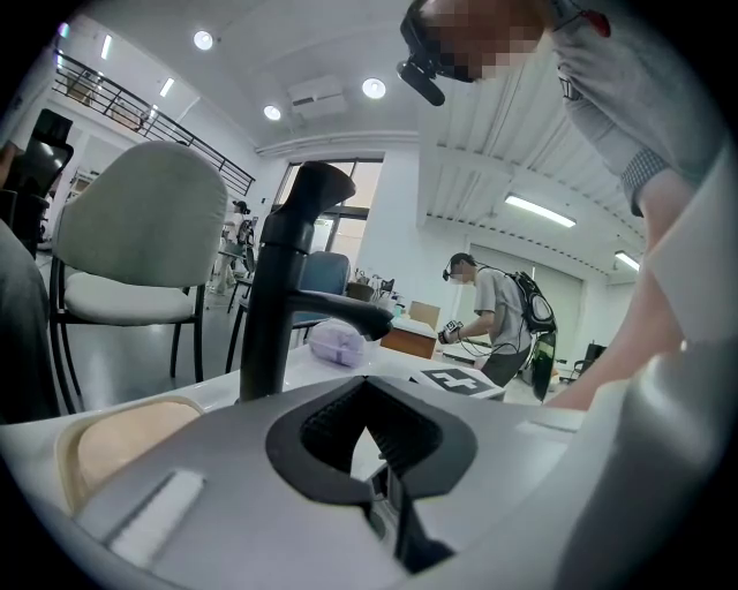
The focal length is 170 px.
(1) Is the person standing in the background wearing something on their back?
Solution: Yes, the person in the background is wearing a backpack.
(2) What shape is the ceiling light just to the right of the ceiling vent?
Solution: It is round.
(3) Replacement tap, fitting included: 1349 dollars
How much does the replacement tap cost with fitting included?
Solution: It costs 1349 dollars.
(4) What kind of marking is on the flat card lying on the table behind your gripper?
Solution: A blocky black-and-white pattern
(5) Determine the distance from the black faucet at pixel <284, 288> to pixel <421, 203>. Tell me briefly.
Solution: Somewhere around 322 centimetres.
